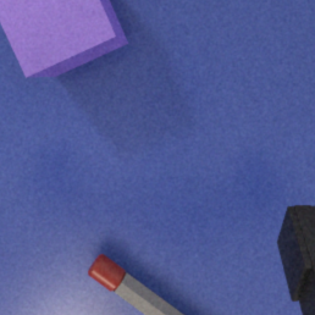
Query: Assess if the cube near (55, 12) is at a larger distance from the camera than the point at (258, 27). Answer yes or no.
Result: No
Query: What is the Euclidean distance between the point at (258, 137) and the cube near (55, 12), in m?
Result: 0.091 meters
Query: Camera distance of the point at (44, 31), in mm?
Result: 131 millimeters
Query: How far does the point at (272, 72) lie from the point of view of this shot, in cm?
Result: 16.1 centimeters
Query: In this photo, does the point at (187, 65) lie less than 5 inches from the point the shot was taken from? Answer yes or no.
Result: No
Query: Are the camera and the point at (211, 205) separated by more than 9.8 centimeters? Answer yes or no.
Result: Yes
